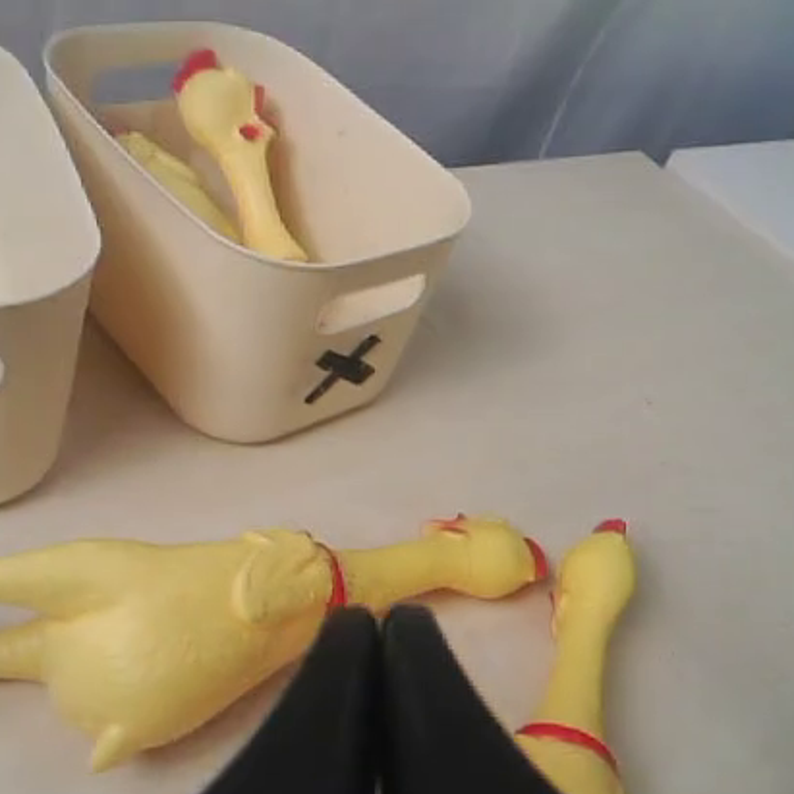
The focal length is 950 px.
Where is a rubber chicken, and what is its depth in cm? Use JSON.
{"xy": [149, 636], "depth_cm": 36.7}
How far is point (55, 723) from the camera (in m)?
0.41
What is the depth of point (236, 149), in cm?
60.1
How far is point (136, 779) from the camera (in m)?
0.41
